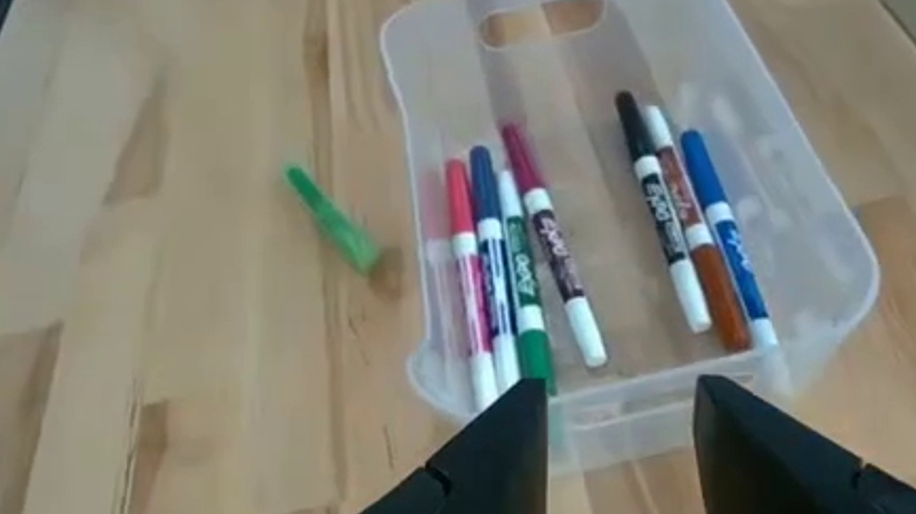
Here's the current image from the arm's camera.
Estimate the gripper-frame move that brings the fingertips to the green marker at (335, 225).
Left: 12.0 cm, down: 3.2 cm, forward: 21.9 cm
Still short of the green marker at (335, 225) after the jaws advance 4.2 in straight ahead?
Yes
